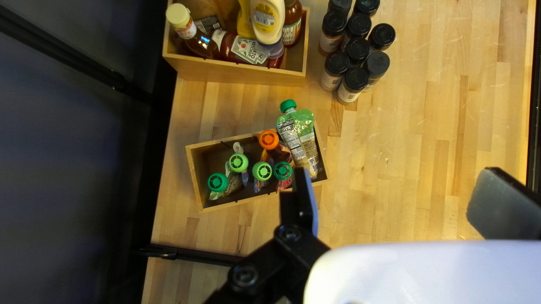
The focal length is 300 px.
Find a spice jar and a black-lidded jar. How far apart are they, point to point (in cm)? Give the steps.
Spice jar: at (335, 20), depth: about 55.5 cm
Black-lidded jar: at (337, 61), depth: about 54.7 cm
Gap in the image plane: about 8.0 cm
Depth gap = 55.5 - 54.7 = 0.8 cm
Distance = sqrt(gap in the image plane^2 + depth gap^2) = sqrt(8.0^2 + 0.8^2) = 8.0 cm
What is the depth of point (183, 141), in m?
0.662
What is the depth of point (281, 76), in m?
0.604
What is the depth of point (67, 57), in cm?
56.5
